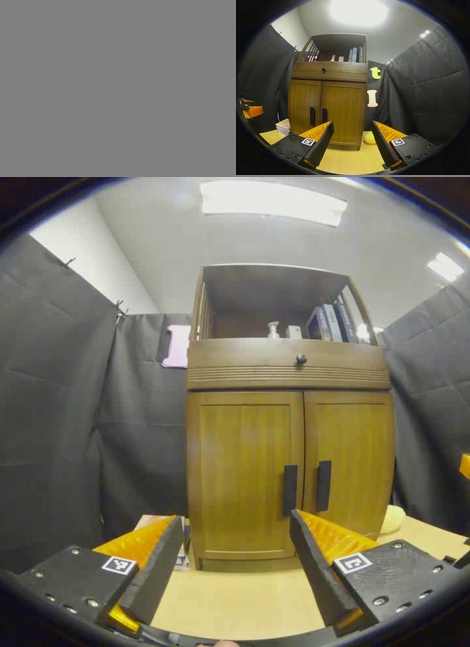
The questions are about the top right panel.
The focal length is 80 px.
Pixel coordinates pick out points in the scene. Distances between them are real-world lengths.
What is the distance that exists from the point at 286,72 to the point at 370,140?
147.4cm

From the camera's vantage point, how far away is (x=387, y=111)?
44.01 inches

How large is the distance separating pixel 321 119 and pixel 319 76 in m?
0.304

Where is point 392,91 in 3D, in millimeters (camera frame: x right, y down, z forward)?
(618, 69, 1133)

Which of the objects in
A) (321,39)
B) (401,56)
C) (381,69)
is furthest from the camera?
(381,69)

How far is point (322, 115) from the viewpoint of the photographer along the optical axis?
417 millimetres

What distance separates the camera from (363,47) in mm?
712

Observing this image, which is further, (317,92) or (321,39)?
(321,39)

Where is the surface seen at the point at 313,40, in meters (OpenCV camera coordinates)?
(-0.444, -0.607, 0.646)

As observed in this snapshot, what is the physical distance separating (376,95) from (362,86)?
892 millimetres

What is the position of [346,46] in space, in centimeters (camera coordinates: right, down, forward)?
(-7.9, -52.7, 78.2)

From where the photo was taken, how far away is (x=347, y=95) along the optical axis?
0.459 metres

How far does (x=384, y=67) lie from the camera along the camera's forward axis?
4.945 ft

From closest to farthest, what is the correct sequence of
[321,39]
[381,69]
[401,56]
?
1. [321,39]
2. [401,56]
3. [381,69]

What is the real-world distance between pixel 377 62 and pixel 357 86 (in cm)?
136.8

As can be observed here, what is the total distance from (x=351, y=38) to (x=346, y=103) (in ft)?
2.275

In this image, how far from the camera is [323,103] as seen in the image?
0.442 metres

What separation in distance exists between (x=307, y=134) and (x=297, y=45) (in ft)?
5.977

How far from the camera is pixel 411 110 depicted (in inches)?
25.87

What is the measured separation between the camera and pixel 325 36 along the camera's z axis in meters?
0.617

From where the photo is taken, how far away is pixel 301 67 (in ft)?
1.548

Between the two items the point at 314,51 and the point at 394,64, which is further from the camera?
the point at 394,64

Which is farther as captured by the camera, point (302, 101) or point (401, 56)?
point (401, 56)
